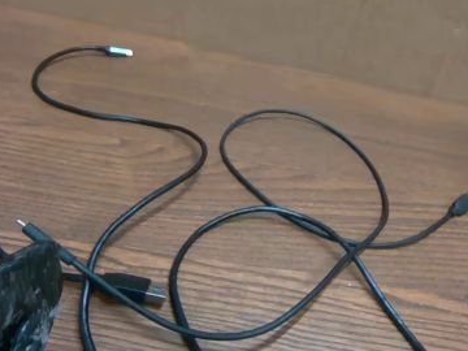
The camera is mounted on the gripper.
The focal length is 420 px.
From the end effector fingertips to the small plug near <463, 203> it is 37.6 cm.
